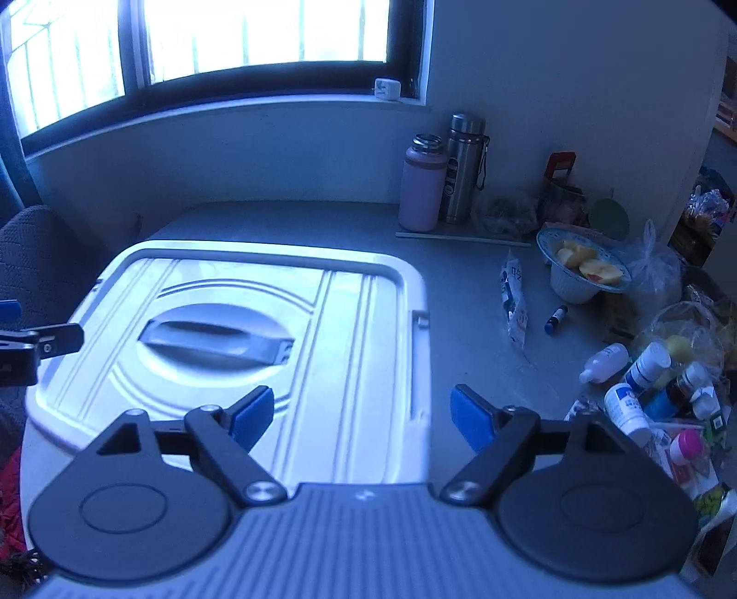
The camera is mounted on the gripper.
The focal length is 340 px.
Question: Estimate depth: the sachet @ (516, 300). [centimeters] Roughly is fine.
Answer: 48

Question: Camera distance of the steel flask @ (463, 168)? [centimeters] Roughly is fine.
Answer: 60

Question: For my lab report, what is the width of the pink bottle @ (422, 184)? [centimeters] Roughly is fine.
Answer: 8

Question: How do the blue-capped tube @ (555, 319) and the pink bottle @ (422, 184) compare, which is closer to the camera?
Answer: blue-capped tube

